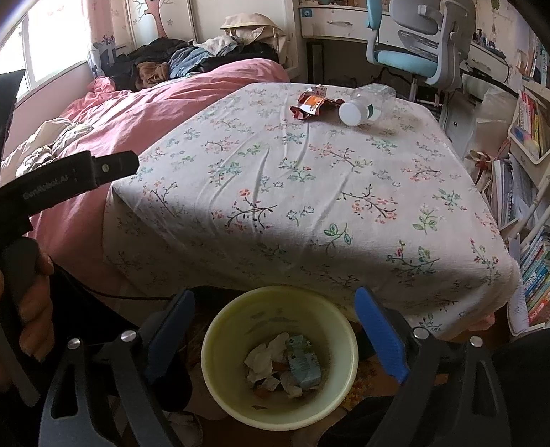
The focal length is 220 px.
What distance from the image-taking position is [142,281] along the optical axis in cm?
34.2

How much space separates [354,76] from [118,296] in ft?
5.759

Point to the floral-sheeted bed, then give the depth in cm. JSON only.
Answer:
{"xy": [310, 191], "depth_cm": 19.4}

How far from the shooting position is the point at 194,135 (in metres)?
0.315

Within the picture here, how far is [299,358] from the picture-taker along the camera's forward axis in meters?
0.395

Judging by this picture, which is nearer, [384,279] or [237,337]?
[384,279]

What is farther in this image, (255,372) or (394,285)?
(255,372)

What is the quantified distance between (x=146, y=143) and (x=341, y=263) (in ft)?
1.200

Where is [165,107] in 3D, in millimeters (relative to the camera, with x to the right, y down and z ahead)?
(-238, -254, 386)

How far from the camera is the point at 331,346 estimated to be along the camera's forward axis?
1.075 feet

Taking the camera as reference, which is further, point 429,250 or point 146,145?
point 146,145

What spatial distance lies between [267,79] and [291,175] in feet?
1.859

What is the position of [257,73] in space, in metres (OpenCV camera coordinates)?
(-0.055, -0.489, 0.590)

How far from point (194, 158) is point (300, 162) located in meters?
0.134

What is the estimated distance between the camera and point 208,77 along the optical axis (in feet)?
1.611

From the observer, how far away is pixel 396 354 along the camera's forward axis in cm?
5.9

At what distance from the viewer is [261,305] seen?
0.320m

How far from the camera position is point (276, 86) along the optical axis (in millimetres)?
476
